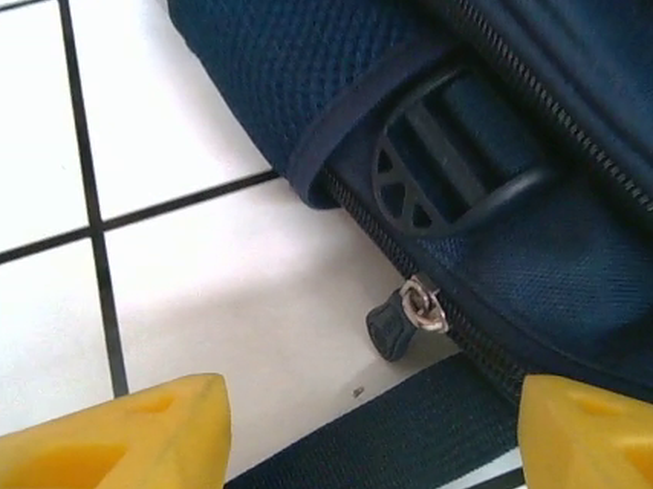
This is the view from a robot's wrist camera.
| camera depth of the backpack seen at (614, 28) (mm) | 103 |
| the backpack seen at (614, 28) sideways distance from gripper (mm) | 41 right |
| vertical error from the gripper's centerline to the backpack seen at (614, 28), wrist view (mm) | 50 up |
